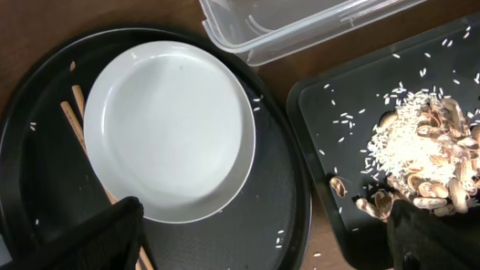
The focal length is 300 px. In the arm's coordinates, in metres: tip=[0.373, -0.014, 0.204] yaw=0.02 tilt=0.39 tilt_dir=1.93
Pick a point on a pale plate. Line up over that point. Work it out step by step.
Pale plate: pixel (170, 119)
Spot straight below the gripper: (292, 128)
Error right in the image ≈ -0.131 m
Error up in the image ≈ 0.006 m
Image right, in the arm's axes = (cos(yaw), sin(yaw)) = (cos(0.02), sin(0.02)) = (1.000, 0.020)
Image up, in the arm's axes = (-sin(yaw), cos(yaw)) = (-0.020, 1.000)
Move = error right × image right + error up × image up = -0.131 × (1.000, 0.020) + 0.006 × (-0.020, 1.000) = (-0.131, 0.003) m
Goal = tip + move = (0.373, -0.014) + (-0.131, 0.003) = (0.242, -0.011) m
Distance to move = √((-0.131)² + 0.003²) = 0.131 m
Lined up already (within 0.02 m)? 0.131 ≥ 0.02, so no
